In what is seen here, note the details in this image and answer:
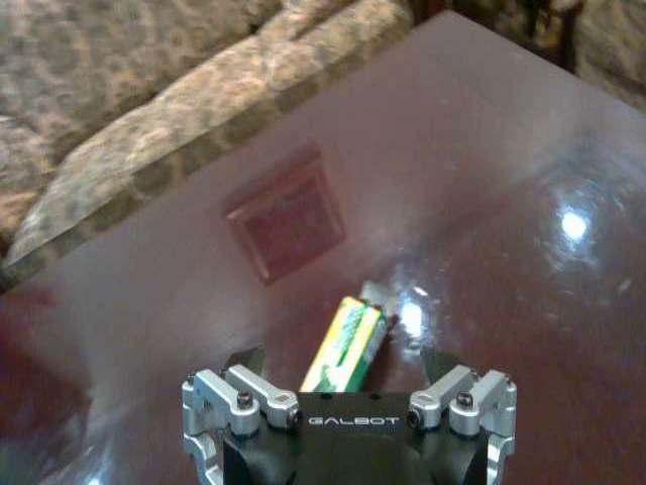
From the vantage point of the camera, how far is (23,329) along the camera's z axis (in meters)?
0.728

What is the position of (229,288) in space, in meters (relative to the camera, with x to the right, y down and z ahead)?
(-0.162, 0.052, 0.552)

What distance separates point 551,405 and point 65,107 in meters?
1.984

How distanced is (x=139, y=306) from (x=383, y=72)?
64.0cm

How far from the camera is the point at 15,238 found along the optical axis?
48.34 inches

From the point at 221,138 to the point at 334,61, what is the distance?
0.438 metres

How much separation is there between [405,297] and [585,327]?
18.6 centimetres

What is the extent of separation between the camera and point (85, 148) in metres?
1.506

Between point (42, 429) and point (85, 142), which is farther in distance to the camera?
point (85, 142)

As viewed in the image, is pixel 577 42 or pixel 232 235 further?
pixel 577 42

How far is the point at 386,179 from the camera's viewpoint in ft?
1.835

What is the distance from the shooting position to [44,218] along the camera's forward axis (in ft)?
3.956

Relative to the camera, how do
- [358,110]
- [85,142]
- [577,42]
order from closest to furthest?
[358,110] → [577,42] → [85,142]

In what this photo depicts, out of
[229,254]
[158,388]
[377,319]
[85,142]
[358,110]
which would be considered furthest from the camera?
[85,142]

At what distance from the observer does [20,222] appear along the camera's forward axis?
1.275m

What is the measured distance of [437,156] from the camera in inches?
21.47

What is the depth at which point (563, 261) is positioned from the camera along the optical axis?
0.375m

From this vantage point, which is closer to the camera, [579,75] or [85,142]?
[579,75]

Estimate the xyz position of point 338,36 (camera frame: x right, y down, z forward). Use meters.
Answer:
(0.044, -0.540, 1.125)

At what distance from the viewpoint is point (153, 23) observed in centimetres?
148.2

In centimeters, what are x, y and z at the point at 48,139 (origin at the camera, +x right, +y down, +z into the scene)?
(-133.1, -38.4, 156.9)

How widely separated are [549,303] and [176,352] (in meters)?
0.512

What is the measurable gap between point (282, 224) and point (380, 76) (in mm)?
374
